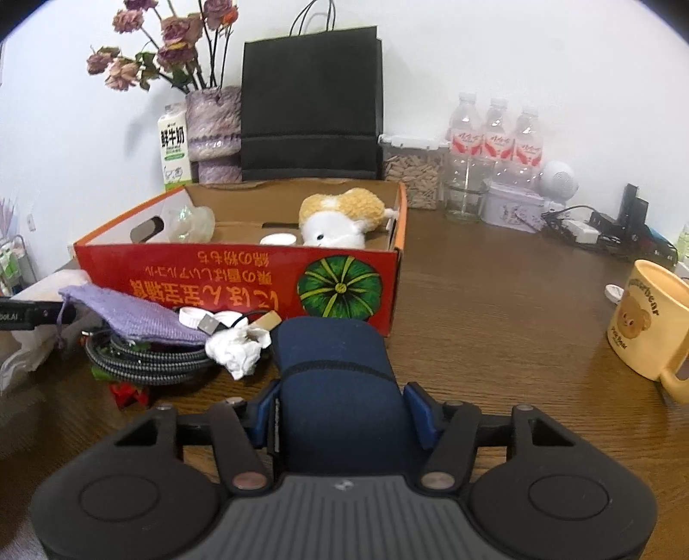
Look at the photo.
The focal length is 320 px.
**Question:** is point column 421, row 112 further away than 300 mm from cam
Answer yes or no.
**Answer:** yes

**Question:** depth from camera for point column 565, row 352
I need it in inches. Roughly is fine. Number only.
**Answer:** 9

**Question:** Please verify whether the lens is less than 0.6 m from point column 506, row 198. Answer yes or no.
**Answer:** yes

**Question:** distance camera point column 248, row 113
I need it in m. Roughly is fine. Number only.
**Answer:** 0.49

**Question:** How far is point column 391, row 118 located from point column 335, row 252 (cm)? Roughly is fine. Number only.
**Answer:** 49

